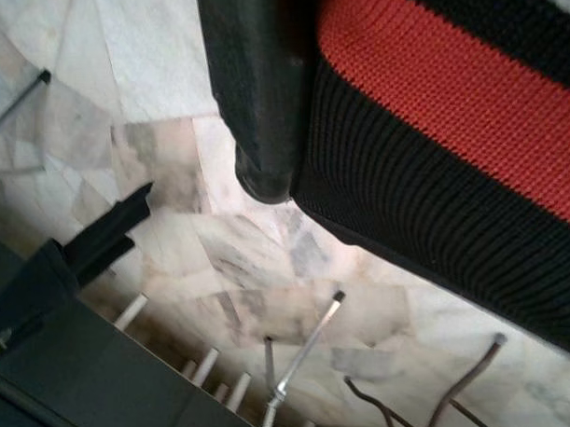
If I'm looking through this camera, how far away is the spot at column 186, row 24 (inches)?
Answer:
30.9
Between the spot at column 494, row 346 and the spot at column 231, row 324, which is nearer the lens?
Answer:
spot at column 494, row 346
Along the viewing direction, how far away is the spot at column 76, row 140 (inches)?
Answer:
43.5
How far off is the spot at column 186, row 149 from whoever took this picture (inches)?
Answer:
38.4
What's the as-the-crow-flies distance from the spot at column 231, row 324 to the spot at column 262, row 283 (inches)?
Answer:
12.9
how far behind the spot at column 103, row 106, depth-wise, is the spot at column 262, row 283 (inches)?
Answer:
8.3
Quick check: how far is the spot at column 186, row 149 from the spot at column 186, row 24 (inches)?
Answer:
12.0
